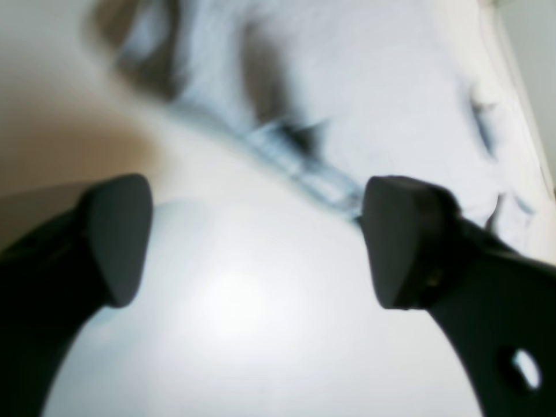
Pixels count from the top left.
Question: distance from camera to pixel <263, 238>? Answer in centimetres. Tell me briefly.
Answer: 17.1 centimeters or so.

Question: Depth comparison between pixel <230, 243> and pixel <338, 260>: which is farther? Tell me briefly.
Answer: Looks like pixel <338, 260>.

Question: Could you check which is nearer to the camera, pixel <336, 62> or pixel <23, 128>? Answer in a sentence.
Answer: Pixel <23, 128> is closest.

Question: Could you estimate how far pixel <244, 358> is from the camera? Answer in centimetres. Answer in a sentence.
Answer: The camera is 15.2 centimeters from pixel <244, 358>.

